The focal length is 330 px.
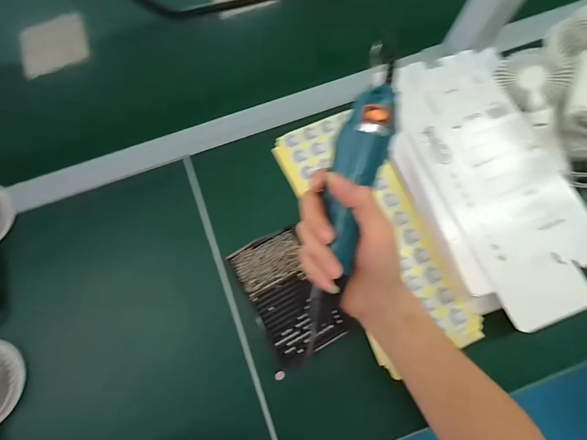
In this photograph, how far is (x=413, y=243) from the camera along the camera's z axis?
41.4 cm

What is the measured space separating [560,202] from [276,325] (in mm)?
347

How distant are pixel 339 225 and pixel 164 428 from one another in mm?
343

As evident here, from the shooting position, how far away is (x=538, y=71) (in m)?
0.423

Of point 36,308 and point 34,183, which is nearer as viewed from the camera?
point 36,308

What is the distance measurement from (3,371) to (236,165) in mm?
362

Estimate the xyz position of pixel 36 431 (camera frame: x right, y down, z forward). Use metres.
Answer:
(-0.284, 0.233, 0.341)

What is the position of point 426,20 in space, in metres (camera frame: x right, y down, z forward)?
(0.346, -0.528, 0.900)

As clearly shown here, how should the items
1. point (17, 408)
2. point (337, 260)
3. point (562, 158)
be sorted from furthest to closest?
1. point (562, 158)
2. point (17, 408)
3. point (337, 260)

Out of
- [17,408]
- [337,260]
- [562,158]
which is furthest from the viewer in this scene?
[562,158]

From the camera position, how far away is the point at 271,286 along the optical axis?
381 millimetres

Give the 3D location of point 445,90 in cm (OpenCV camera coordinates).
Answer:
(18.5, -16.0, 42.4)

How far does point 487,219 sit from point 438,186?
0.062 m

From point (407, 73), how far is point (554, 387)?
1142mm

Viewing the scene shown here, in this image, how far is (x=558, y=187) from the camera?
1.317ft

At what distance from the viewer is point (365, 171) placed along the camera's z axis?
27.9 centimetres

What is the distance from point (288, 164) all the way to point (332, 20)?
0.630 meters

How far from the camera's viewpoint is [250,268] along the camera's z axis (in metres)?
0.382

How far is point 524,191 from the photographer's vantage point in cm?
39.9

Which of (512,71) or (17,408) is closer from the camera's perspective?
(17,408)

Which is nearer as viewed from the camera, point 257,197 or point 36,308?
point 36,308

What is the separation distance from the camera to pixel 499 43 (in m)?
0.482

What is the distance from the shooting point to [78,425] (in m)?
0.356
